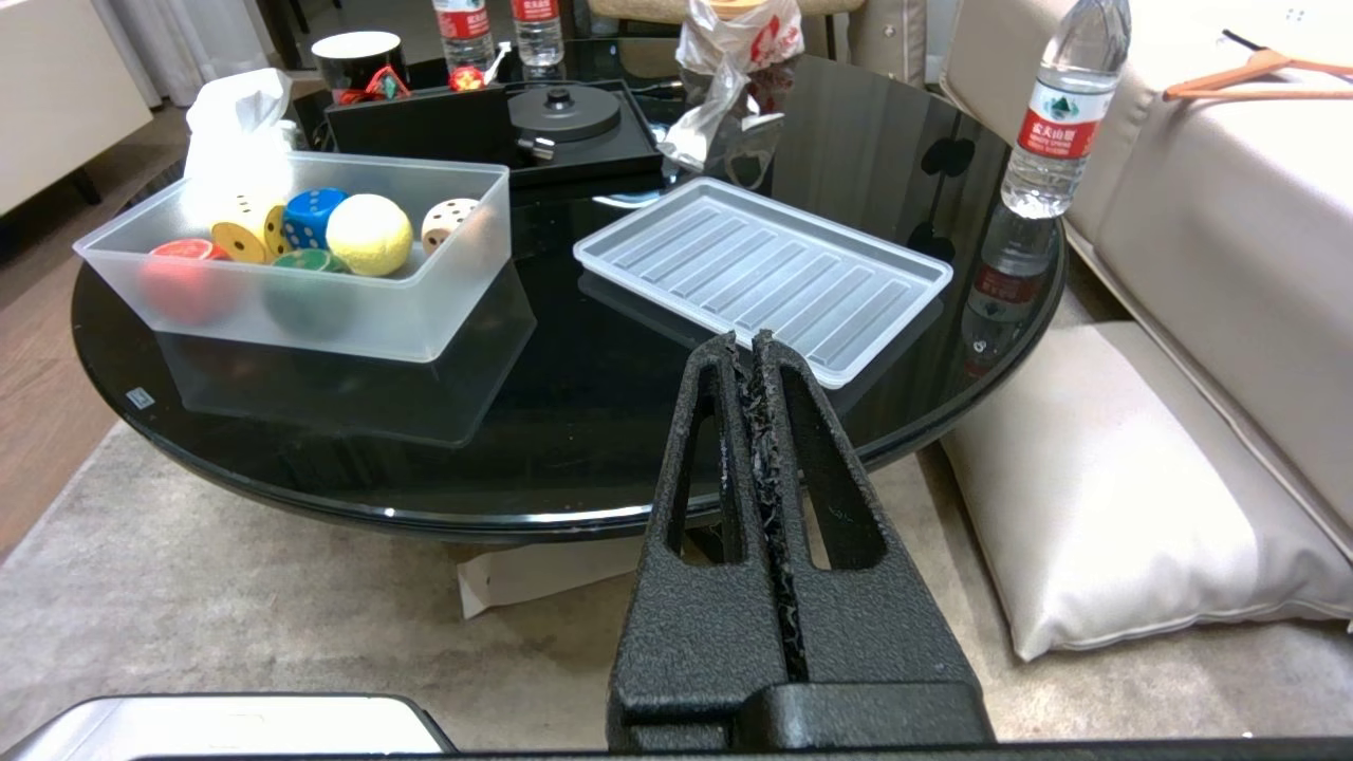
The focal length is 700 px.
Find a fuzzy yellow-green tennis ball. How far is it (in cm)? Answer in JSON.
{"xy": [368, 234], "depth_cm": 52.6}
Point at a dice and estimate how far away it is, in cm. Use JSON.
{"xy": [312, 204], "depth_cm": 55.3}
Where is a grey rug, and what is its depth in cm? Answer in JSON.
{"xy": [181, 590], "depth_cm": 81.4}
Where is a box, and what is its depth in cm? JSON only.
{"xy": [387, 318], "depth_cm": 45.4}
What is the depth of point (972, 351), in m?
0.508
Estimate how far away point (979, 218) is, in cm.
64.7
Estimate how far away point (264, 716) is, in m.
0.489
